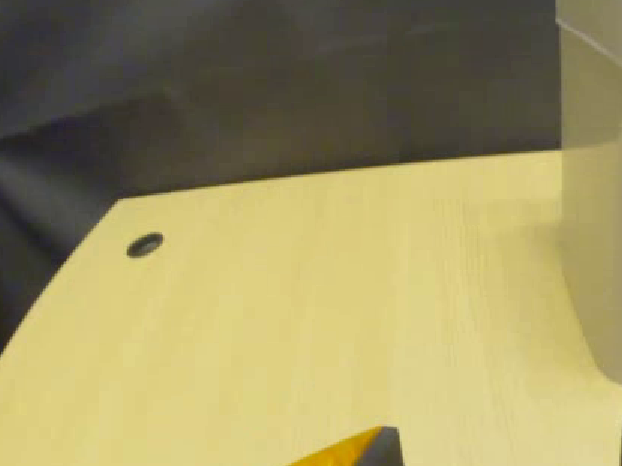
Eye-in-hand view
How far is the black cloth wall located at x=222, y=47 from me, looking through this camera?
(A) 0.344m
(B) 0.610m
(B) 0.610m

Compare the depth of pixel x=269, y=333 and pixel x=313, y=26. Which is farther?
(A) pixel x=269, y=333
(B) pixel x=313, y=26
(B) pixel x=313, y=26

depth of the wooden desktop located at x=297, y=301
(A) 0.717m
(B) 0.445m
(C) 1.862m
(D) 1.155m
(B) 0.445m

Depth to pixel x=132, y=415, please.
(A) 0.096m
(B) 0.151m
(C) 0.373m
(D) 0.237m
(C) 0.373m

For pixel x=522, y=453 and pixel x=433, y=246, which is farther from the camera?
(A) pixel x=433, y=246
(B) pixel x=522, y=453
(A) pixel x=433, y=246

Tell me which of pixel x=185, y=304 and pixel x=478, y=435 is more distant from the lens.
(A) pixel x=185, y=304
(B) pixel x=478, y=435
(A) pixel x=185, y=304

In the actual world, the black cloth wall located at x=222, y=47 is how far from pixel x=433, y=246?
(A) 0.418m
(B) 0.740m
(A) 0.418m

